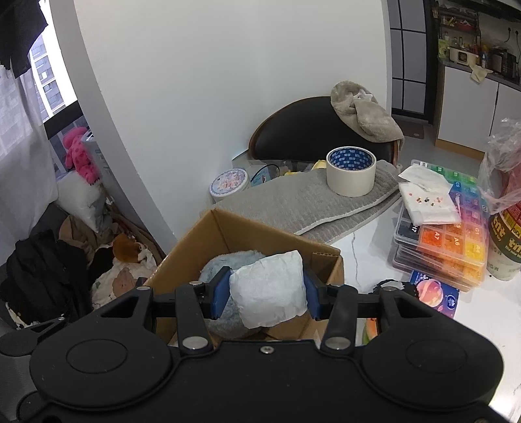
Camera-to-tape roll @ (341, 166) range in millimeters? 392
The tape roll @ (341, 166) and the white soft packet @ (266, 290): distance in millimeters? 321
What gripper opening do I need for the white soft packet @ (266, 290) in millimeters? 38
